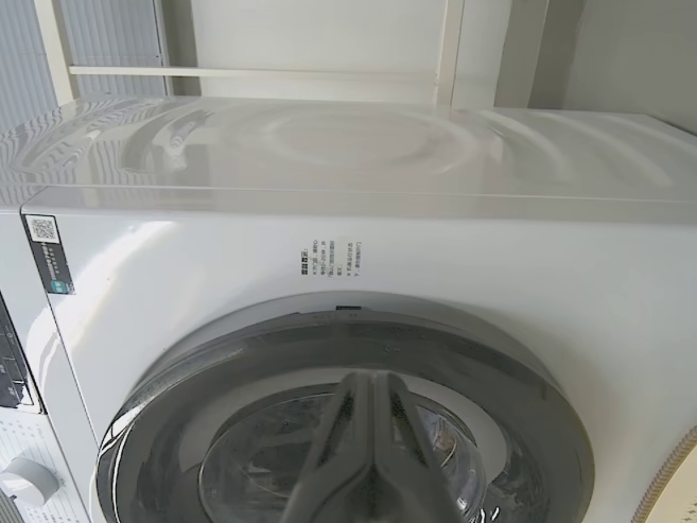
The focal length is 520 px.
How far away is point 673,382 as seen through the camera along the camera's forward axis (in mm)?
442

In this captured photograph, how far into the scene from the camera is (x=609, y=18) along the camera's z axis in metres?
0.863

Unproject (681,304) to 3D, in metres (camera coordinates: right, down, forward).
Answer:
(0.263, 0.034, 0.404)

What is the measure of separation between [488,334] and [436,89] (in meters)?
0.775

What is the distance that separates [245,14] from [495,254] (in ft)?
2.665

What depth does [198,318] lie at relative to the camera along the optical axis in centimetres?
40.9

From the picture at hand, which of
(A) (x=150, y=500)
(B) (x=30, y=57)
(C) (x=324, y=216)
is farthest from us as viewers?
(B) (x=30, y=57)

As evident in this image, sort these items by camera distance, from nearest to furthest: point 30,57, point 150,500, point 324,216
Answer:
point 324,216
point 150,500
point 30,57

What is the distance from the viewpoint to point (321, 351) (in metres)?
0.374

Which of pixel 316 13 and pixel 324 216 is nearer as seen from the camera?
pixel 324 216

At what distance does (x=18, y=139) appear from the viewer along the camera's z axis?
0.495 m

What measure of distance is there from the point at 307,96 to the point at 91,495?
79.5cm

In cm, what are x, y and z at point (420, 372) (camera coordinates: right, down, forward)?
(5.4, 8.3, 38.1)

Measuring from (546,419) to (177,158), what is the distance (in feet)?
1.218

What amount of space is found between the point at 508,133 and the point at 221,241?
0.337 m

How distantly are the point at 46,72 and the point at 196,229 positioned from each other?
0.813 metres

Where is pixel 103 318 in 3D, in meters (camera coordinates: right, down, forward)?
(-0.191, 0.045, 0.407)

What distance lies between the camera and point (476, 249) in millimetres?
381

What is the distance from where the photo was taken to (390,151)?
1.605ft

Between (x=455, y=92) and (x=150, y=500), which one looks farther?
(x=455, y=92)

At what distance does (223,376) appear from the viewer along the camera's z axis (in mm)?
384

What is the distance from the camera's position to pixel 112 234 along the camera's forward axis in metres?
0.373

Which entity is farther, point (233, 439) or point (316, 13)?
point (316, 13)
